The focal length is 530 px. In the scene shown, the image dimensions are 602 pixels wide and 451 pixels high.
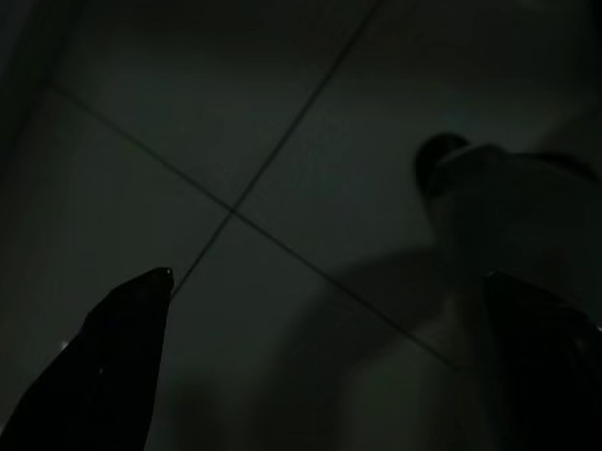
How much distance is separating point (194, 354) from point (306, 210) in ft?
0.722

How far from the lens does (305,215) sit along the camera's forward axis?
574 millimetres

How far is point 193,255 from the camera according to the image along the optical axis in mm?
602

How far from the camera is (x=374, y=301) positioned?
59.4cm

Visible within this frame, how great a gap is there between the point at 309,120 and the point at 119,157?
0.704 ft

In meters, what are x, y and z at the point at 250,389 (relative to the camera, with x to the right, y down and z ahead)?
(-0.061, 0.197, 0.631)

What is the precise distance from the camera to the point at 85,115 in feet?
1.860

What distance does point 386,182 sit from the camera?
21.82 inches

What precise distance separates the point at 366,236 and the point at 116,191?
283 millimetres

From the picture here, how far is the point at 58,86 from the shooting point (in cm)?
55.5

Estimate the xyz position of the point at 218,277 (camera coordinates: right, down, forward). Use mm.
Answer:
(-94, 59, 599)

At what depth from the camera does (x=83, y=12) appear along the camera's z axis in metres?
0.531

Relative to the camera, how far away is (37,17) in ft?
1.682

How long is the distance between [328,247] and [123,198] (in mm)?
237

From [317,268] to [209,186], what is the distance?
14.9 cm

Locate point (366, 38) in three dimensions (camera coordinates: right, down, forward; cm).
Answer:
(6.4, -18.3, 51.9)

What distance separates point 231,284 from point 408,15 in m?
0.337

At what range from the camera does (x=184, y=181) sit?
1.901ft
